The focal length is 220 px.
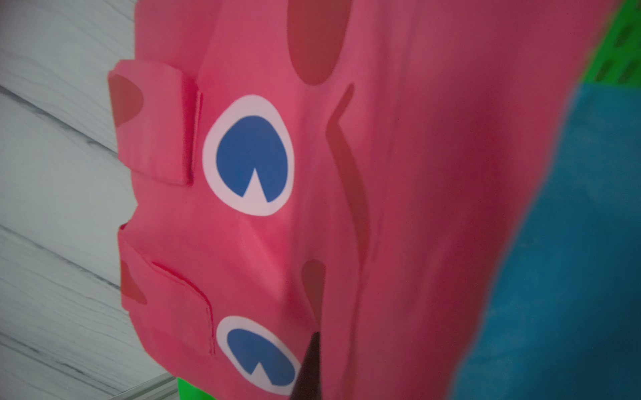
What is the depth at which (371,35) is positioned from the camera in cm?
6.8

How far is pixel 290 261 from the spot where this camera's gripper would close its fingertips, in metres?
0.033

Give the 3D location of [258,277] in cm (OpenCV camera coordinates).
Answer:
(-3.1, 2.9, 10.2)

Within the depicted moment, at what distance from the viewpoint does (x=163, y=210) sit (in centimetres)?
11.3

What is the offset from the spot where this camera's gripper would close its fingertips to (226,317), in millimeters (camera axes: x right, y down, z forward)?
(-51, 1, 19)

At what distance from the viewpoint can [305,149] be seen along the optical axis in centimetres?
8.6

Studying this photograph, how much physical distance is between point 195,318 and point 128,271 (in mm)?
51

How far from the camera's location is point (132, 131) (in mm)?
108

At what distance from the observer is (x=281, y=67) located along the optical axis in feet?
0.274

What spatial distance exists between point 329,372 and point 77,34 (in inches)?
12.87

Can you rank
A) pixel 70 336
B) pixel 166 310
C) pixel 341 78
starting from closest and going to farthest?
pixel 341 78 < pixel 166 310 < pixel 70 336

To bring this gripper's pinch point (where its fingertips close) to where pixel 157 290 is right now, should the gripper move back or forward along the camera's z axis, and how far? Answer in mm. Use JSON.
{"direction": "forward", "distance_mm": 31}

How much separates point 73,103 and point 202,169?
8.79 inches

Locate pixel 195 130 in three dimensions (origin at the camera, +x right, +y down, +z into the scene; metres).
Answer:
(-0.058, -0.033, 0.100)

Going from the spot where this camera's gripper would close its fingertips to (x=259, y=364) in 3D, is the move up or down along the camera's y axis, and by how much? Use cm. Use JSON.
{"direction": "down", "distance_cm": 2.5}

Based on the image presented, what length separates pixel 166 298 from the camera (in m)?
0.126

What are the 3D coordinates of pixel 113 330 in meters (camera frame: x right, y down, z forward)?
(-0.262, 0.139, 0.274)

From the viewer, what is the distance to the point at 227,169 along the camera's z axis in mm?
100

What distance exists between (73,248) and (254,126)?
284mm

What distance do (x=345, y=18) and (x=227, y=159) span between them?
2.66 inches

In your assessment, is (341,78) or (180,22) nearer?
(341,78)

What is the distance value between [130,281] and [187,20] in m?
0.134

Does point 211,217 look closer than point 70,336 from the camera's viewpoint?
Yes

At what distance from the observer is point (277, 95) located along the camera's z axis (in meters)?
0.086

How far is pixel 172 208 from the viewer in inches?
4.38

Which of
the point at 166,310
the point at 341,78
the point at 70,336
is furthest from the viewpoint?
the point at 70,336
